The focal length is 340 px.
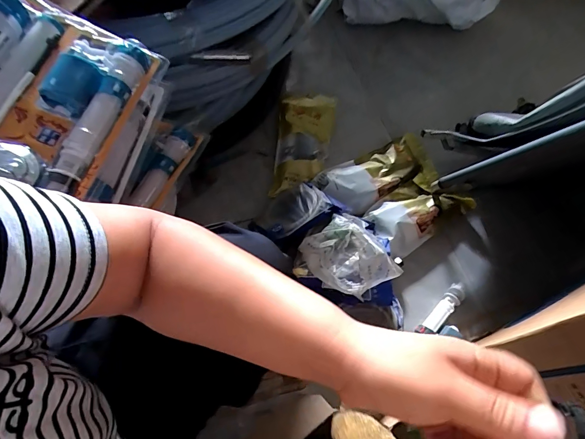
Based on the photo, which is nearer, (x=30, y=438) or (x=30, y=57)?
(x=30, y=438)

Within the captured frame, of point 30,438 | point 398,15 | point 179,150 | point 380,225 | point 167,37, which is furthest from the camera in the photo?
point 398,15

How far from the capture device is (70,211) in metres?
0.222

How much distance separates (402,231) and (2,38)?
30.22 inches

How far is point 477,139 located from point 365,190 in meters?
0.321

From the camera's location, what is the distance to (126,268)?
0.878ft

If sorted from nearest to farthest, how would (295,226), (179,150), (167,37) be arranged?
(179,150), (167,37), (295,226)

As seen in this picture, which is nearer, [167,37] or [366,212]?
[167,37]

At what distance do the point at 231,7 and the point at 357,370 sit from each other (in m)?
0.638

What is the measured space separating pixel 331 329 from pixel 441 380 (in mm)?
68

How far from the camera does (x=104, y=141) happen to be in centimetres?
41.4

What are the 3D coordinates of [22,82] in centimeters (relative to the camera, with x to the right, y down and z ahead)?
(-30.3, -15.4, 38.4)

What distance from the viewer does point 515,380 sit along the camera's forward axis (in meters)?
0.202

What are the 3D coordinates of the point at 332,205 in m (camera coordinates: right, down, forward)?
(0.088, -0.031, 0.750)

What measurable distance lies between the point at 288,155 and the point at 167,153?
0.436 m

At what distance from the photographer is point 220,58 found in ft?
2.141

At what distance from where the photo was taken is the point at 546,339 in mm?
493

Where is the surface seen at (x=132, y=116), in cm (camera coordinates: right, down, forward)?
(-20.1, -13.0, 43.0)

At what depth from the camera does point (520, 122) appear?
74.6 cm

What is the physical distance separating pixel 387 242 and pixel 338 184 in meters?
0.183

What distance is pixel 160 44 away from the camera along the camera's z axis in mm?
642

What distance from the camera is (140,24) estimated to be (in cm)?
61.8

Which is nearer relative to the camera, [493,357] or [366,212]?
[493,357]
